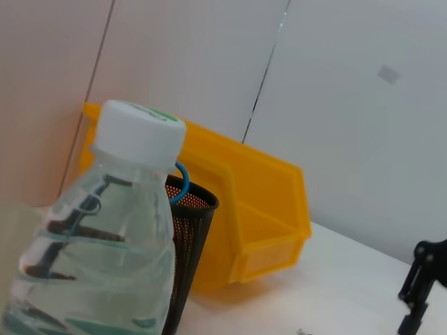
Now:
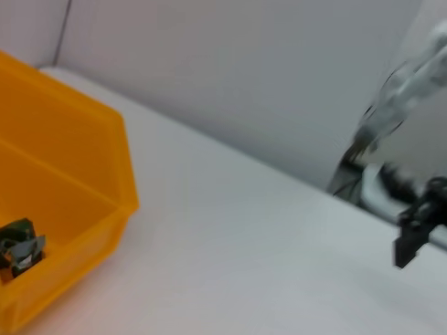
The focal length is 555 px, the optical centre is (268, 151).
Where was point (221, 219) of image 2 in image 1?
[364, 280]
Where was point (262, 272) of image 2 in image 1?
[402, 313]
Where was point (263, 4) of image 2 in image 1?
[390, 132]
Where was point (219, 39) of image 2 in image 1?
[355, 161]
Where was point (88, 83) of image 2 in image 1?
hidden
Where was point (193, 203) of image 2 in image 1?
[341, 268]
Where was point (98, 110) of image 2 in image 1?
[287, 166]
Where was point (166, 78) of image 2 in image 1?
[313, 193]
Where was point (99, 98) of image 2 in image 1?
hidden
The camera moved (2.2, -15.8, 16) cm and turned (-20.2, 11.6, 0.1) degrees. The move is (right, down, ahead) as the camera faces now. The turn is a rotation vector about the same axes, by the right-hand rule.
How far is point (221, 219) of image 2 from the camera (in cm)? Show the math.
In image 1: (364, 280)
Lens distortion: small
Without the rotation = (364, 280) rotated by (20.2, -11.6, -0.1) degrees = (249, 81)
Shift in y = 81 - 219 = -138 px
Pixels from centre = 81 - 151 = -70 px
Depth = (focal length * move down - pixels from centre * move ahead) / shift = (555 * (-15.8) - (-70) * 16) / (-138) = (-8769 - (-1120)) / (-138) = -7649 / (-138) = 55.4 cm
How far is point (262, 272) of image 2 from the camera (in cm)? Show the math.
In image 1: (402, 313)
Lens distortion: small
Without the rotation = (402, 313) rotated by (20.2, -11.6, -0.1) degrees = (283, 111)
Shift in y = 111 - 272 = -161 px
Pixels from centre = 111 - 151 = -40 px
Depth = (focal length * move down - pixels from centre * move ahead) / shift = (555 * (-15.8) - (-40) * 16) / (-161) = (-8769 - (-640)) / (-161) = -8129 / (-161) = 50.5 cm
